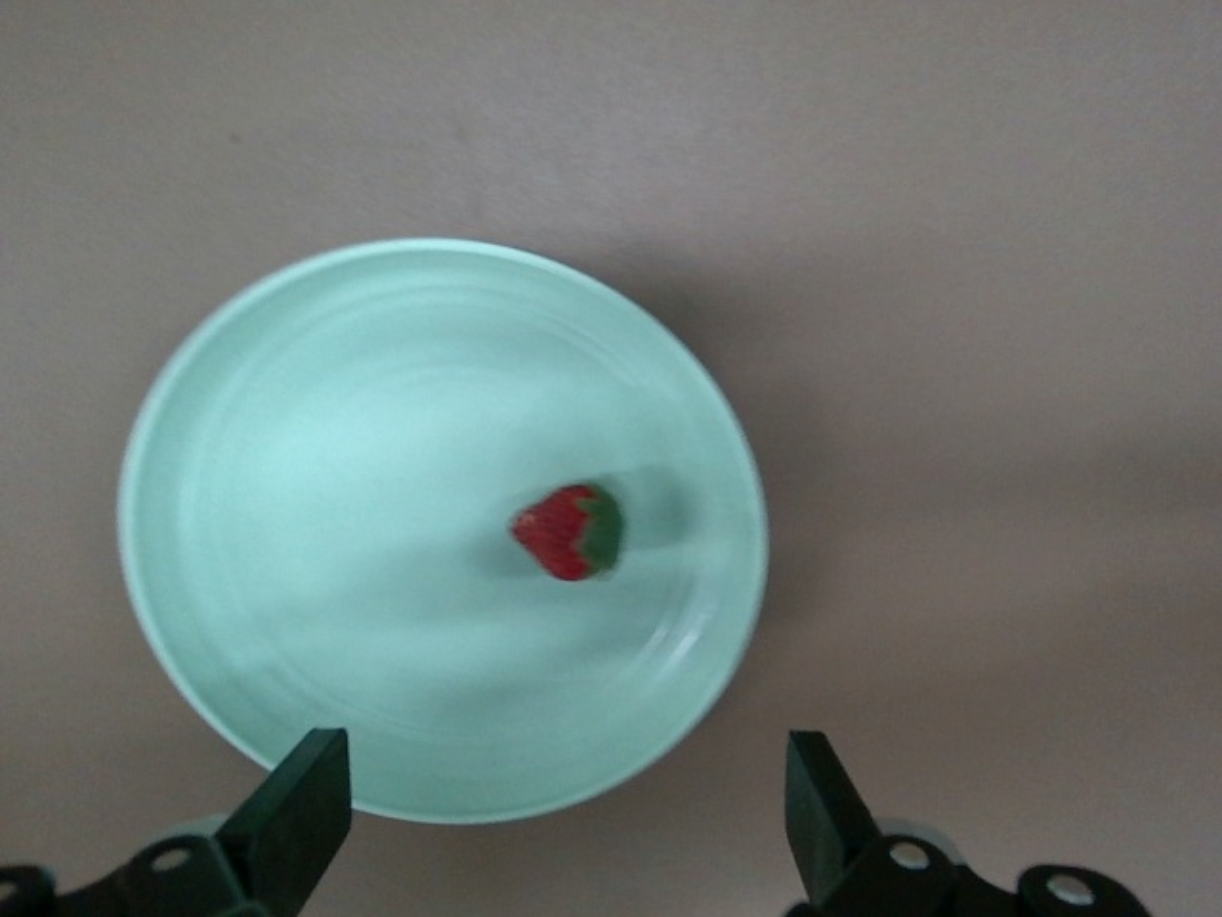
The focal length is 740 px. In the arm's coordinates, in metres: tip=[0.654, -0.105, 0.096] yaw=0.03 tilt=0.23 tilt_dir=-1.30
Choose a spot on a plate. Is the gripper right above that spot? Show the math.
Plate: pixel (308, 516)
Going straight down, the gripper lands at: (570, 593)
Gap right in the image ~ -0.086 m
Gap up in the image ~ 0.020 m
Image right, in the arm's axes = (cos(yaw), sin(yaw)) = (cos(0.03), sin(0.03)) = (1.000, 0.030)
Image up, in the arm's axes = (-sin(yaw), cos(yaw)) = (-0.030, 1.000)
Move = gap right * image right + gap up * image up = -0.086 * (1.000, 0.030) + 0.020 * (-0.030, 1.000) = (-0.087, 0.017) m
New position = tip + move = (0.654, -0.105) + (-0.087, 0.017) = (0.567, -0.088) m
Distance to move = sqrt((-0.087)**2 + 0.017**2) = 0.089 m
Lined up (within 0.02 m)? 0.089 >= 0.02, so no
